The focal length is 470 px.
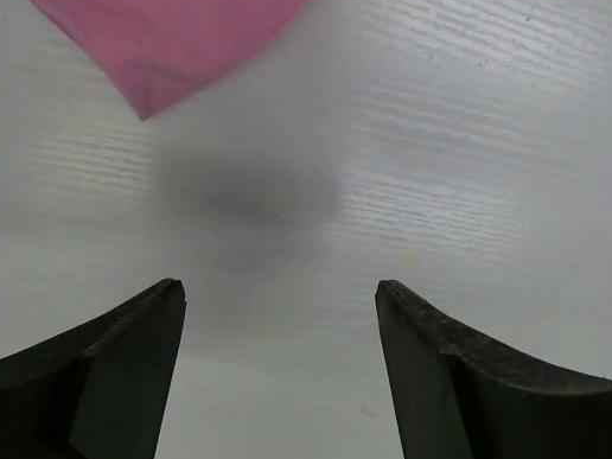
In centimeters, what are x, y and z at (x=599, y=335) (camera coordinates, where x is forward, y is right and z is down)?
(21.7, 13.8, 5.0)

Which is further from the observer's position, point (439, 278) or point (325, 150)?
point (439, 278)

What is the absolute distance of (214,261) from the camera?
0.178 m

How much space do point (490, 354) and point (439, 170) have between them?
0.101 m

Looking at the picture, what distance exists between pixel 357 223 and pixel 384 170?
0.90 inches

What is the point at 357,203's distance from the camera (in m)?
0.175

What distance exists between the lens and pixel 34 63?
0.144 metres

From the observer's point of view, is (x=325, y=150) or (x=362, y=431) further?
(x=362, y=431)

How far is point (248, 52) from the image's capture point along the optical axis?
14.9cm

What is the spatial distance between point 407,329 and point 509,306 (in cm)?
11.4

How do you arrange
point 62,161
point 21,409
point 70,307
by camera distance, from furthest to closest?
point 70,307, point 62,161, point 21,409

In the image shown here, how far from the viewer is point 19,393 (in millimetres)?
62

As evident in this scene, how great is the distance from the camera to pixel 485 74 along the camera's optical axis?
161mm

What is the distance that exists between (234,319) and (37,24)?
123 millimetres

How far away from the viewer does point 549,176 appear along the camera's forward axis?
18.0 cm

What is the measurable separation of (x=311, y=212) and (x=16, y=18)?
0.369ft

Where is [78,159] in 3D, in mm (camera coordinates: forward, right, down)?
(157, -78, -24)

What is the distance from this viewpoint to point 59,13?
13.1cm

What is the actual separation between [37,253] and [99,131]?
5.3 cm

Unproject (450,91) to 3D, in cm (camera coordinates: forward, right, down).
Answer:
(16.2, 5.0, -4.8)

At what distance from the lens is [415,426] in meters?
0.103

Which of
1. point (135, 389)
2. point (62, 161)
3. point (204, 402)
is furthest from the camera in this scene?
point (204, 402)

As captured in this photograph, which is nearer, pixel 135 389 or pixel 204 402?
pixel 135 389
